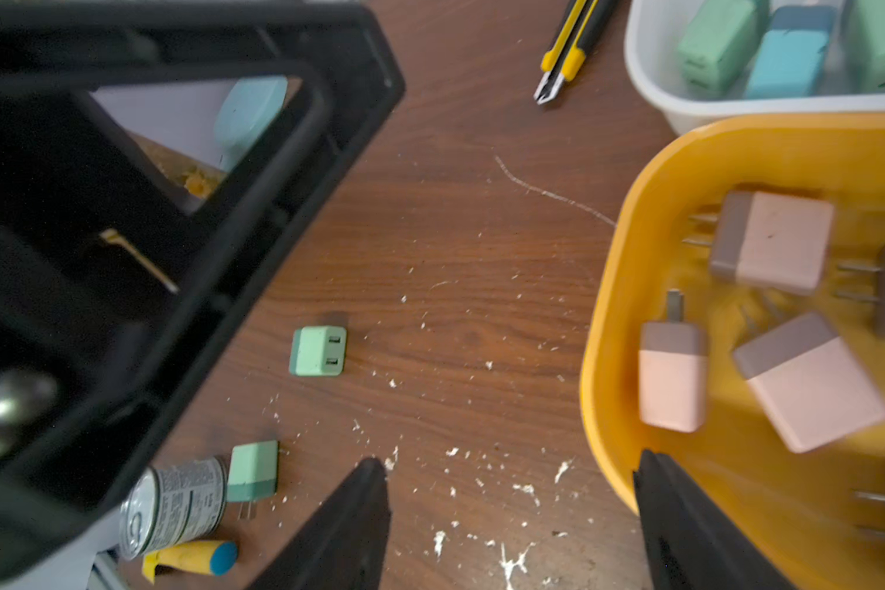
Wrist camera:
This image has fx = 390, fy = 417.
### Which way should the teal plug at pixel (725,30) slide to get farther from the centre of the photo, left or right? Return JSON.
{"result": "right"}

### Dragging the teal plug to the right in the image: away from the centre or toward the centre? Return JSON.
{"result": "away from the centre"}

